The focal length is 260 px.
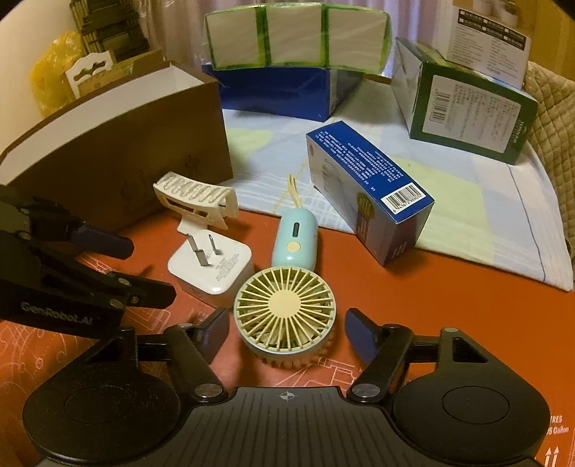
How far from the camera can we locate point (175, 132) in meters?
0.218

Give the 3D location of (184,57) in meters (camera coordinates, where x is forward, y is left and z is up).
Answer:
(1.314, 0.664, 1.230)

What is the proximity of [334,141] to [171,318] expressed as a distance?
19.4cm

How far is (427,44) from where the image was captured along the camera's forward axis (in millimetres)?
362

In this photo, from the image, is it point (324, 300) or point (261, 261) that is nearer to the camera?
point (324, 300)

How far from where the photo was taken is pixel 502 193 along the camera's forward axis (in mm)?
267

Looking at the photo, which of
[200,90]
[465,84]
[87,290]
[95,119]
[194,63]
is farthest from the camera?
[194,63]

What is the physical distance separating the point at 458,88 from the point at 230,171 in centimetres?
32.0

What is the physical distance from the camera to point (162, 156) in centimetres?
22.7

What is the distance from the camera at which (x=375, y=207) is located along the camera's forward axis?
0.177 metres

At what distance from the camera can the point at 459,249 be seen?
0.705 ft

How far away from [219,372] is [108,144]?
209mm

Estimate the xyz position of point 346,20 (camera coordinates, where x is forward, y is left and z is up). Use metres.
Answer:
(0.241, -0.075, 0.286)

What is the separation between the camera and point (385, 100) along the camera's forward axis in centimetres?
43.4

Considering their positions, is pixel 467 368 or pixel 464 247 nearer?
pixel 467 368

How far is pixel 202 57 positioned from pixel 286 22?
4.828ft

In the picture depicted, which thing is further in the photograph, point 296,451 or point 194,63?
point 194,63

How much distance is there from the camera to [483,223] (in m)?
0.234

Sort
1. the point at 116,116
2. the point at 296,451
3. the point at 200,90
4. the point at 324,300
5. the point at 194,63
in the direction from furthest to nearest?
1. the point at 194,63
2. the point at 200,90
3. the point at 116,116
4. the point at 324,300
5. the point at 296,451

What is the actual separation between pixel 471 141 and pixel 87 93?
1.461 m

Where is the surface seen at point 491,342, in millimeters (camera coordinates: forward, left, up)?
(160, -164, -75)

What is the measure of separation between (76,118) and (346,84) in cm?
46.9

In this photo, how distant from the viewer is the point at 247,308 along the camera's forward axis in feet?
0.462
